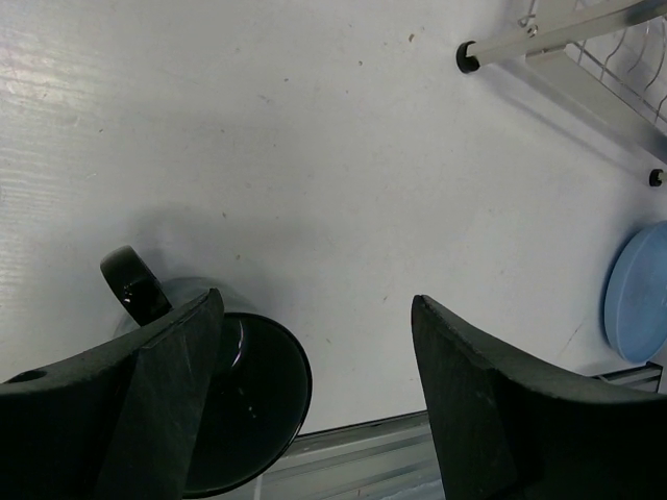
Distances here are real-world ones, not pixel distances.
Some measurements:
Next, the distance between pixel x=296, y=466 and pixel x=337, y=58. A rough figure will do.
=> 30cm.
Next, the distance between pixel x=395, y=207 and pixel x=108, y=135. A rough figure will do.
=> 20cm.
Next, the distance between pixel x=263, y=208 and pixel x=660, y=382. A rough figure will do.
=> 76cm.
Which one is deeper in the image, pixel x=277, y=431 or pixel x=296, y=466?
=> Pixel x=296, y=466.
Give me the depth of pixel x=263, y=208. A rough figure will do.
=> 27cm.
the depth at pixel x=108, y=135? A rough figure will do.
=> 22cm.
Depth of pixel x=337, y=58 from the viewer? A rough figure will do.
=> 28cm.
